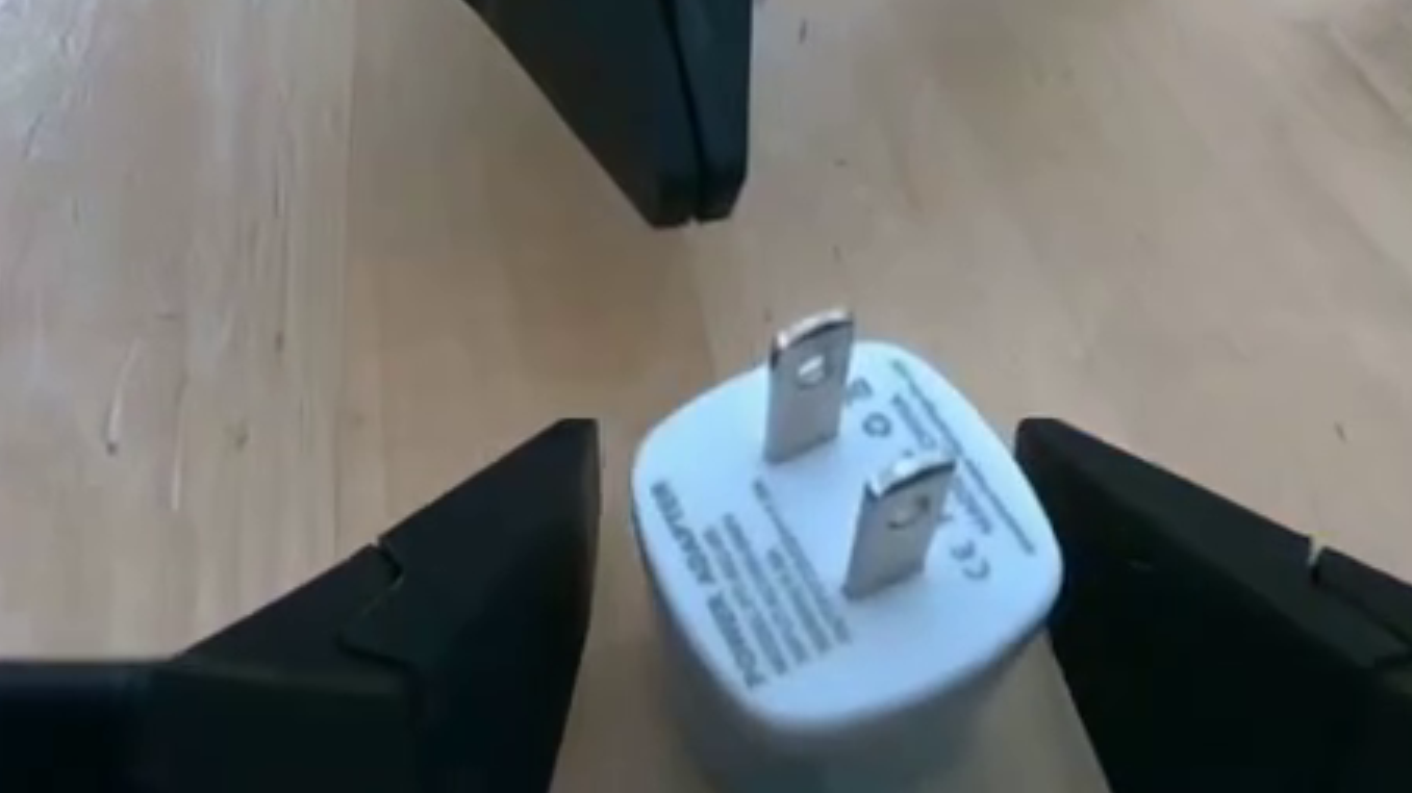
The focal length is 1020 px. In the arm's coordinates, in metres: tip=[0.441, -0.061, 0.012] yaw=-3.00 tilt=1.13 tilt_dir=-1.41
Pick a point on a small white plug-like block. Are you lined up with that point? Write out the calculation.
Small white plug-like block: at (838, 513)
Spot straight below the gripper: (803, 511)
Offset right in the picture ~ 0.001 m
Offset up in the picture ~ -0.020 m
Picture right, in the arm's axes = (cos(yaw), sin(yaw)) = (cos(-3.00), sin(-3.00)) = (-0.990, -0.141)
Picture up, in the arm's axes = (-sin(yaw), cos(yaw)) = (0.141, -0.990)
Move = offset right * picture right + offset up * picture up = 0.001 * (-0.990, -0.141) + (-0.020) * (0.141, -0.990) = (-0.004, 0.020) m
Goal = tip + move = (0.441, -0.061) + (-0.004, 0.020) = (0.437, -0.041) m
Length of the move = sqrt((-0.004)**2 + 0.020**2) = 0.02040 m
Lined up (within 0.02 m)? 0.02040 >= 0.02, so no
